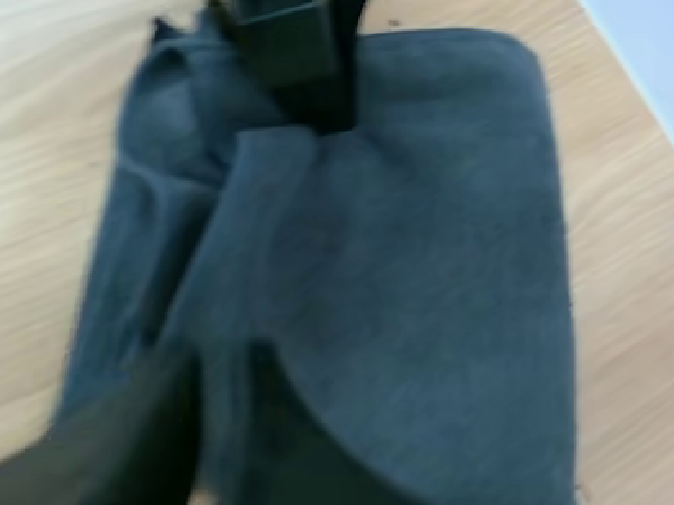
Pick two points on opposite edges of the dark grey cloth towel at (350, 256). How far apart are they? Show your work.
Physical span ≈ 17.1 cm
Opposite edges: (109, 205), (568, 302)
Span in the image = √((568 − 109)² + (302 − 205)²) = 469 px
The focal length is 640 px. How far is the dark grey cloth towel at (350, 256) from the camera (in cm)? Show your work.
Depth = focal length × physical span / span in the image = 640 × 17.1 / 469 = 23.3 cm
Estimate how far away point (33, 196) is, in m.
0.232
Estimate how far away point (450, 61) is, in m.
0.248
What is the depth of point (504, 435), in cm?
20.3
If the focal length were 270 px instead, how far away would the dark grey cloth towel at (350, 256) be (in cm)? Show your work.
Depth = focal length × physical span / span in the image = 270 × 17.1 / 469 = 9.8 cm
